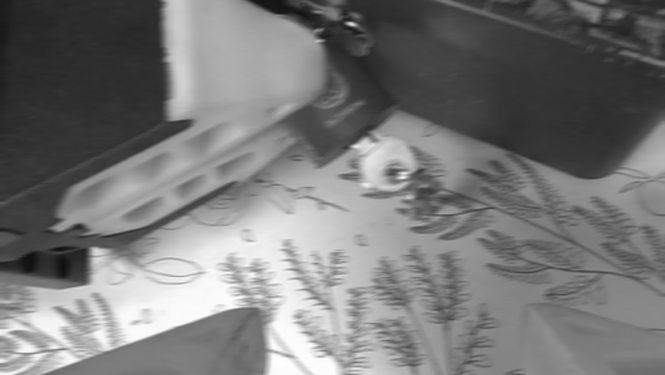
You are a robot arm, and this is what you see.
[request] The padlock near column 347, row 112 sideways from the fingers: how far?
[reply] The left/right displacement of the padlock near column 347, row 112 relative to the tool tip is 10 mm to the left.
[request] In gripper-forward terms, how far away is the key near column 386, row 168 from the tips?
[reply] The forward distance from the fingertips along the approach axis to the key near column 386, row 168 is 41 mm.
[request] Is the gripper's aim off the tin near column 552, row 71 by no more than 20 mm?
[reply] No
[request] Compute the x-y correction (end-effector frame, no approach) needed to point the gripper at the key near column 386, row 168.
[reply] You point straight at the key near column 386, row 168 after moving 1 mm to the left and 11 mm up.
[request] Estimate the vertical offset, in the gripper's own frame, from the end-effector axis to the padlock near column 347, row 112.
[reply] For the arm to point straight at the padlock near column 347, row 112, its up/down shift in the gripper's own frame is 26 mm up.
